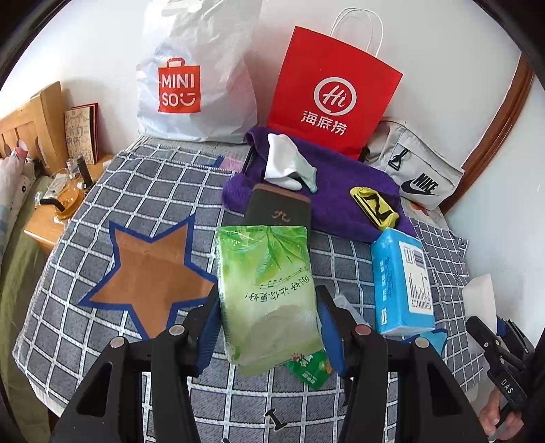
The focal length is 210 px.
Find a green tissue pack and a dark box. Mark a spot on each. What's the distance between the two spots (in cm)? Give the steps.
Green tissue pack: at (267, 300), depth ≈ 10.0 cm
Dark box: at (278, 210), depth ≈ 24.5 cm
Offset across the image ≈ 6.3 cm
Depth offset = 24.5 − 10.0 = 14.5 cm
Straight-line distance = √(offset across the image² + depth offset²) = √(6.3² + 14.5²) = 15.8 cm
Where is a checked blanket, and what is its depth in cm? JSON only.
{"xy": [163, 190], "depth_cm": 29.4}
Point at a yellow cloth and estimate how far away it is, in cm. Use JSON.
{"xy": [374, 204], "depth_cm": 37.9}
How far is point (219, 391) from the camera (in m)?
0.170
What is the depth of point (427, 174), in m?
0.412
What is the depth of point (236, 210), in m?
0.304
